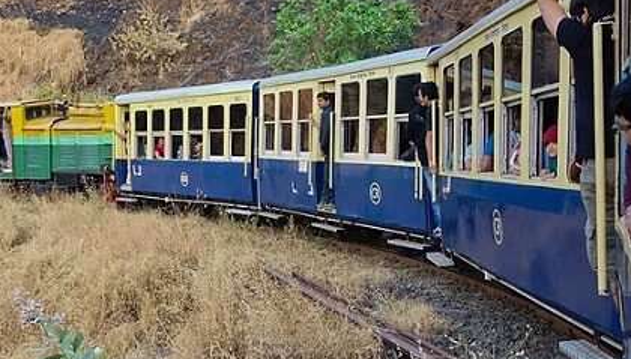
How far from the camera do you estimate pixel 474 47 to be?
823 cm

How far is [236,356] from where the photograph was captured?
7.31 metres

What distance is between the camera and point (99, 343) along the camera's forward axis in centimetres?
886

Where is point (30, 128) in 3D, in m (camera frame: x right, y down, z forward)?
(-6.13, -1.10, 21.42)

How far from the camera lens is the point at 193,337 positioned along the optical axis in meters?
7.83

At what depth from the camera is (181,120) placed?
1748cm

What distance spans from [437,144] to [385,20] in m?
10.2

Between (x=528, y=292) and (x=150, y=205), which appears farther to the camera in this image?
(x=150, y=205)

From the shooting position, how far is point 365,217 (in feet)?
39.8

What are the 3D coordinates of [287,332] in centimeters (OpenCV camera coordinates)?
(-21, 116, 761)

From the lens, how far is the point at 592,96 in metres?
4.83

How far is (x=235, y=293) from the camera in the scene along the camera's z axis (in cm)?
911

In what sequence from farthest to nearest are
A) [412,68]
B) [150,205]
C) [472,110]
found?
[150,205] > [412,68] > [472,110]

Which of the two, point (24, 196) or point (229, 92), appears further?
point (24, 196)

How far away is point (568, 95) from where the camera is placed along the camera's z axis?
5.78m

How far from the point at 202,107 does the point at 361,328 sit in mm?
9873

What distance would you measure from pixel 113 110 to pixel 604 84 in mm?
16458

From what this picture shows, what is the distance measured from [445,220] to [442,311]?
169 centimetres

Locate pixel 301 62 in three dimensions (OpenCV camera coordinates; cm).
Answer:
(-30, -246, 2112)

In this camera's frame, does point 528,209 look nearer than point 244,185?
Yes

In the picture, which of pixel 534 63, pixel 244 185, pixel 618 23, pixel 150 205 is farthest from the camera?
pixel 150 205

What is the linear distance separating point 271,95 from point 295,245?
2706mm

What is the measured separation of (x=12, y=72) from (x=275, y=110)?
823 inches
